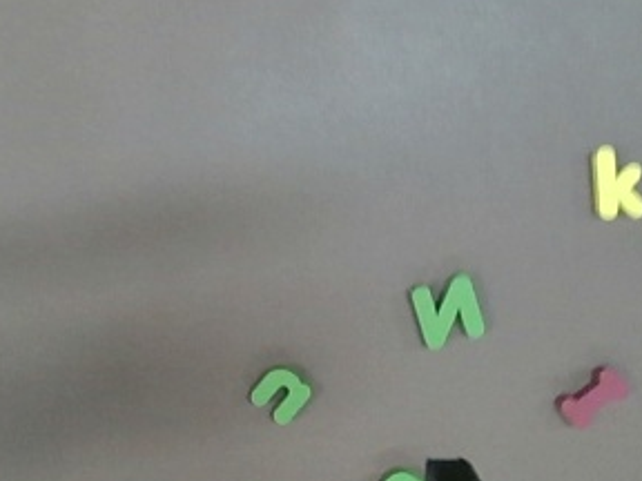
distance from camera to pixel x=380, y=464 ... 45.1 cm
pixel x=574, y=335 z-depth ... 44.6 cm
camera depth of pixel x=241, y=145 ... 42.7 cm
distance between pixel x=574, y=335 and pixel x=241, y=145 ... 18.9 cm
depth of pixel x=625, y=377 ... 45.0 cm
